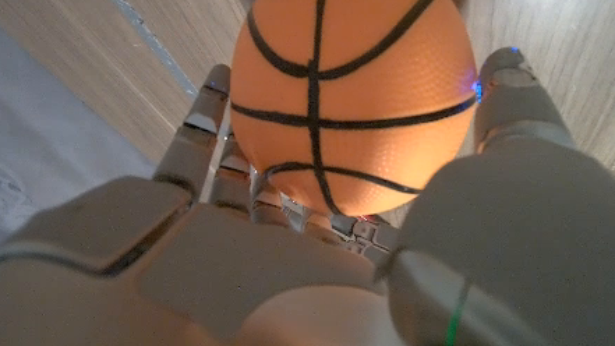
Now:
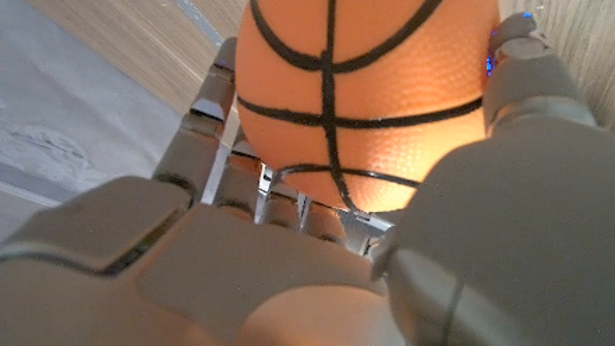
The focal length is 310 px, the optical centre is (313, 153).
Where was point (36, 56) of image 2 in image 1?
out of view
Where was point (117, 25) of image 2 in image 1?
[86, 59]
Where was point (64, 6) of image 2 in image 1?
[33, 32]
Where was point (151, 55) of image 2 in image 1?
[119, 92]
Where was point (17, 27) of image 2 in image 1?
out of view
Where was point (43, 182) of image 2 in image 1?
out of view
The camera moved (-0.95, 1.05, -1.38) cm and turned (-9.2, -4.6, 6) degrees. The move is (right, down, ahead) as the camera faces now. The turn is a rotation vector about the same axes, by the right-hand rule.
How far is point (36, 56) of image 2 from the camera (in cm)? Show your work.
Match in image 1: out of view, so can't triangulate
Depth: about 40.7 cm
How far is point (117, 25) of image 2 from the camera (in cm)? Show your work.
Match in image 1: (86, 59)
Lens distortion: small, but non-square pixels can throw off triangulation
Depth: about 37.5 cm
